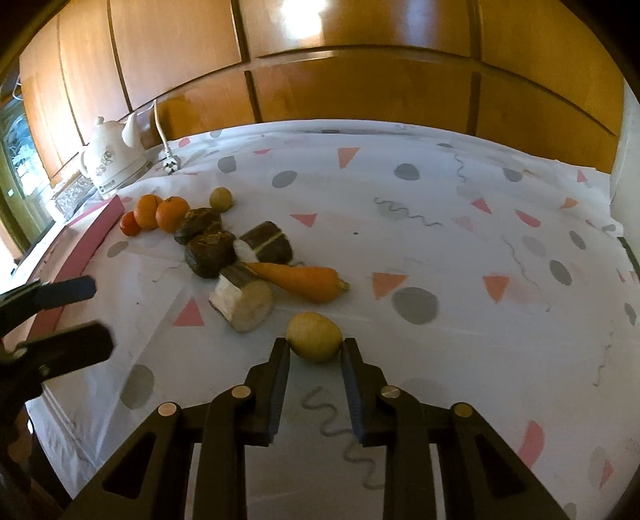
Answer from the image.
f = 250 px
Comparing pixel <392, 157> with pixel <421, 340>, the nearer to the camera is pixel <421, 340>.
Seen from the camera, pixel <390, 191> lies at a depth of 22.4cm.
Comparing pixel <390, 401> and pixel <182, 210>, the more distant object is pixel <182, 210>.
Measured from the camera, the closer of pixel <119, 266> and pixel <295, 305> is pixel <295, 305>.
